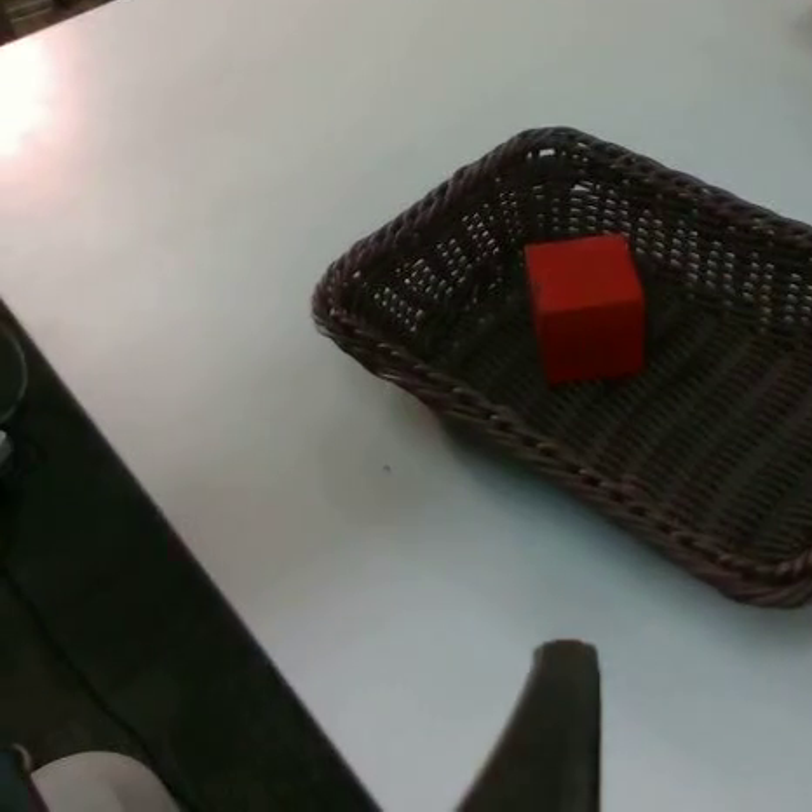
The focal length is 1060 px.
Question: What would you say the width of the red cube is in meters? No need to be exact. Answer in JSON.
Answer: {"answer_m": 0.05}

